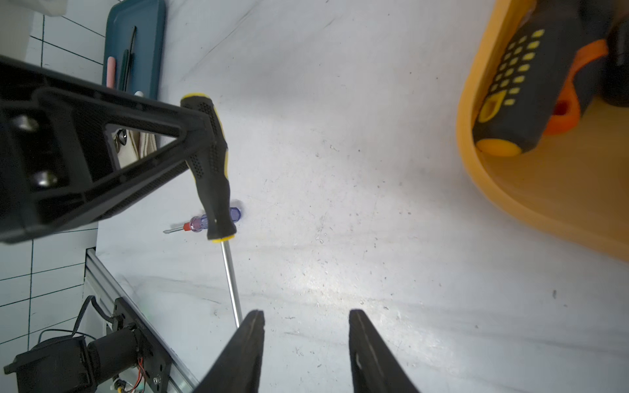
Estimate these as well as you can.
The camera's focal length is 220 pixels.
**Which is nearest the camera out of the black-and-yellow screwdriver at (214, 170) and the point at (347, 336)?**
the black-and-yellow screwdriver at (214, 170)

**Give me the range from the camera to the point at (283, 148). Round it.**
24 cm

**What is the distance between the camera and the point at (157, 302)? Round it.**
38 cm

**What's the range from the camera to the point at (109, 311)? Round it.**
48 cm

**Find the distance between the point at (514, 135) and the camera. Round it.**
11 cm

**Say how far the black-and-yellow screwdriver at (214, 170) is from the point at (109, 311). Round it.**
58 cm

